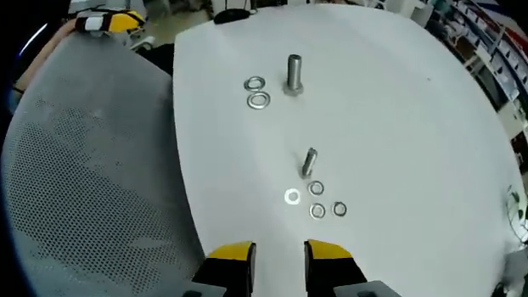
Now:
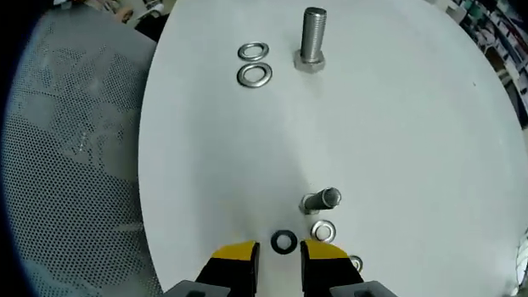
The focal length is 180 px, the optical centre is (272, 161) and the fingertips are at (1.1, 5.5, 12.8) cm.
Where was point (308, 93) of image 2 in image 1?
[296, 110]
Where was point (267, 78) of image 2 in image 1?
[267, 102]
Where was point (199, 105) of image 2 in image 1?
[222, 123]
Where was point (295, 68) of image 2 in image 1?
[284, 94]
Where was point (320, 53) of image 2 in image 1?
[300, 83]
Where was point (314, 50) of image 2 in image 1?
[296, 82]
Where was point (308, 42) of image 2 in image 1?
[292, 77]
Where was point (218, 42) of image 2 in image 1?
[225, 78]
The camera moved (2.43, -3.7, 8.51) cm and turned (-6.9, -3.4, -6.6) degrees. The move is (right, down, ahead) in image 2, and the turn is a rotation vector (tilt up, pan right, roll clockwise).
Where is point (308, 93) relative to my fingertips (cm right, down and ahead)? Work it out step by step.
In image 1: (296, 110)
Lens distortion: small
Corrected for the turn = (296, 110) rotated by (6.9, 3.4, 6.6) degrees = (316, 89)
Disparity in x = 316 - 308 = 8 px, too small to triangulate
Depth ≈ 15.6 cm
Right of the camera ≈ 3.3 cm
Down from the camera ≈ -6.3 cm
Offset = (right, down, depth) - fingertips = (3.3, -6.3, 15.6) - (1.1, 5.5, 12.8) = (2.2, -11.8, 2.8) cm
Between the fingers? no
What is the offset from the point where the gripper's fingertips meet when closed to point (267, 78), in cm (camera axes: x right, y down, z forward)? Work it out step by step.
In image 1: (267, 102)
Lens distortion: small
Corrected for the turn = (267, 102) rotated by (6.9, 3.4, 6.6) degrees = (286, 77)
Disparity in x = 286 - 267 = 19 px
Pixels from centre = 286 - 272 = 14 px
Depth = (focal length · move right - pixels from centre · move ahead) / disparity = (180 · 2.43 - 14 · 8.51) / 19 = (437.4 - 119.14) / 19 = 318.26 / 19 = 16.8 cm
Right of the camera ≈ -0.5 cm
Down from the camera ≈ -8.5 cm
Offset = (right, down, depth) - fingertips = (-0.5, -8.5, 16.8) - (1.1, 5.5, 12.8) = (-1.6, -14.0, 4.0) cm
Between the fingers? no
